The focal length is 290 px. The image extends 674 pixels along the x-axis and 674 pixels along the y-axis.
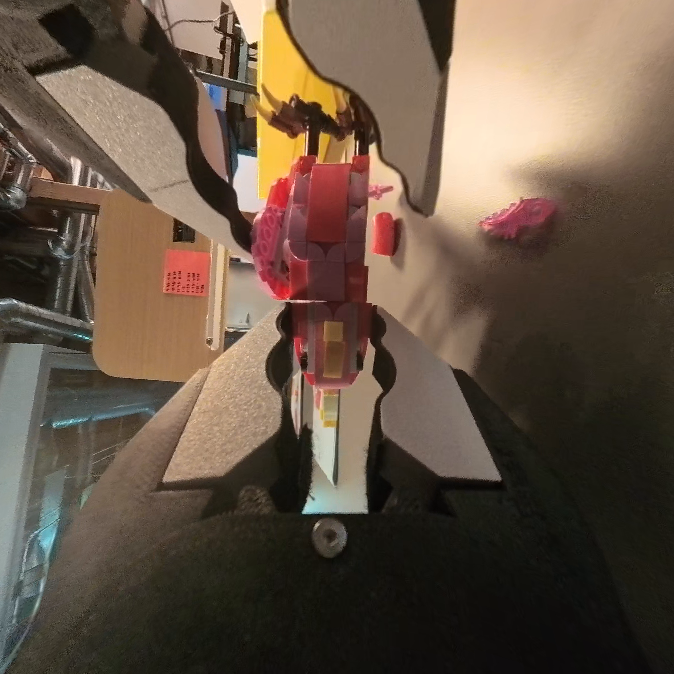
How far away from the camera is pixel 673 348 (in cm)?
6.6

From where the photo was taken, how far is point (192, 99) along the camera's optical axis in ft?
0.292

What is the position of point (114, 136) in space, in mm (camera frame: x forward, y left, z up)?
(82, 63, 57)

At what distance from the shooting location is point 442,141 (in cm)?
9.7

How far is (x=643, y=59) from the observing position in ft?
0.245

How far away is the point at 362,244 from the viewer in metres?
0.118

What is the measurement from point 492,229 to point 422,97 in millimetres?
56

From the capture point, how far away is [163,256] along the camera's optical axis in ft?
1.696

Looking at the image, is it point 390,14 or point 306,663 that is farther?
point 390,14

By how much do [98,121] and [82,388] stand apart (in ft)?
15.632

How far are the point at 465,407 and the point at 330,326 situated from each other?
61 millimetres

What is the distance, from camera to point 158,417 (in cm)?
7.5

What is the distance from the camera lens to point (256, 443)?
69mm

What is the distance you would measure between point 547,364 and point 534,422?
19 mm

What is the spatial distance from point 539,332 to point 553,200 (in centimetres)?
4.2

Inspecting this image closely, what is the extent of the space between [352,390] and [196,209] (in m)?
0.199

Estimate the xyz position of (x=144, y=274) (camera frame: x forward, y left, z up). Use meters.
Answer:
(0.518, 0.343, 0.111)

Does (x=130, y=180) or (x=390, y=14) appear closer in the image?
(x=390, y=14)

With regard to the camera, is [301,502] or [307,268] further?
[301,502]

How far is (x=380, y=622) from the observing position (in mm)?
41

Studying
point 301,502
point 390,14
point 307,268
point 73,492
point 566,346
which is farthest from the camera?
point 73,492

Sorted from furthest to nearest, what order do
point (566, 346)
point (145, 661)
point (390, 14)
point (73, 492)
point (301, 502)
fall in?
point (73, 492) → point (301, 502) → point (566, 346) → point (390, 14) → point (145, 661)

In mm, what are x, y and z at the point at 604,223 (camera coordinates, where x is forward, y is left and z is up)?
(80, -73, 31)
